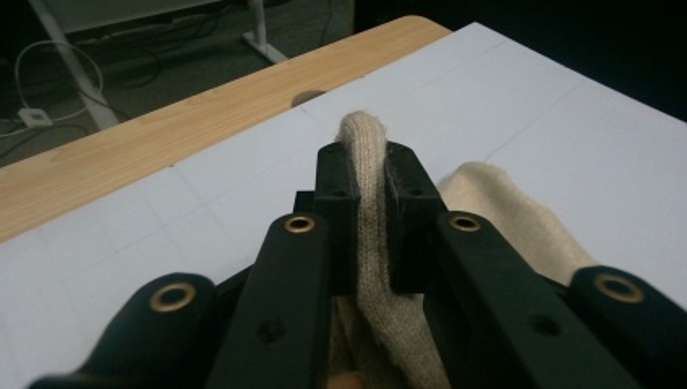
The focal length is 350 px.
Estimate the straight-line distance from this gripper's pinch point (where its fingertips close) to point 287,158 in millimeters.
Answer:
184

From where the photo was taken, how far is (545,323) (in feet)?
0.175

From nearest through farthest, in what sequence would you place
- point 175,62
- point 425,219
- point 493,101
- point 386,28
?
point 425,219 < point 493,101 < point 386,28 < point 175,62

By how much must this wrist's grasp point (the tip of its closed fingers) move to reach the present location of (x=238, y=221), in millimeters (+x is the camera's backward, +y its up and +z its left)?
(-132, -23, 76)

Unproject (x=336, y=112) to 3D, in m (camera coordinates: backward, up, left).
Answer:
(-0.325, 0.076, 0.007)

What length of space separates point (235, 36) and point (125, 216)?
175.9 centimetres

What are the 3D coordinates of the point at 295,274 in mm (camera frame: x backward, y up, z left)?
(-63, -14, 9)

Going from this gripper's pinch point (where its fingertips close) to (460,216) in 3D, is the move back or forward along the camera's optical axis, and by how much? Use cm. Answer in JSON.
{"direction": "back", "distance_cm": 2.7}

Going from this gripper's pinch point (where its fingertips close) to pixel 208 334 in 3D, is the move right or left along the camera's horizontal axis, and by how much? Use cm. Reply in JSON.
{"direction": "left", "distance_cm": 2.8}

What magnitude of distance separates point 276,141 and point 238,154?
3.3cm

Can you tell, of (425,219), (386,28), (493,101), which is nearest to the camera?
(425,219)

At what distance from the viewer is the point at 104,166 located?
289 millimetres

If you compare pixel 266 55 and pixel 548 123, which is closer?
pixel 548 123

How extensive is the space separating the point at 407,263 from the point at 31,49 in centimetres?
177.9

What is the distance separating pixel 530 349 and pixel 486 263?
0.019 m

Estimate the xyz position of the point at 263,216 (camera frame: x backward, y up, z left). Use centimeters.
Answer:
(-24.3, -1.5, 5.5)

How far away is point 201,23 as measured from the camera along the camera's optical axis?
1808 mm

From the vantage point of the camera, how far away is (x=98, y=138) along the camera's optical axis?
313 mm

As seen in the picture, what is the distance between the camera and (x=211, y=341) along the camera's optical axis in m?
0.062

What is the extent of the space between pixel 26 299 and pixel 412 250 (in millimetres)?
233

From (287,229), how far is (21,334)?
0.206m

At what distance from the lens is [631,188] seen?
28.7cm

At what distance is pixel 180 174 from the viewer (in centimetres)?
26.6

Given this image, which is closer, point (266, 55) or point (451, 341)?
point (451, 341)

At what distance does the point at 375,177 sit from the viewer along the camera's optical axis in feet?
0.332

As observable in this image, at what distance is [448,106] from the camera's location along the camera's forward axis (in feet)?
1.132

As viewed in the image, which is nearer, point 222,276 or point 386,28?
point 222,276
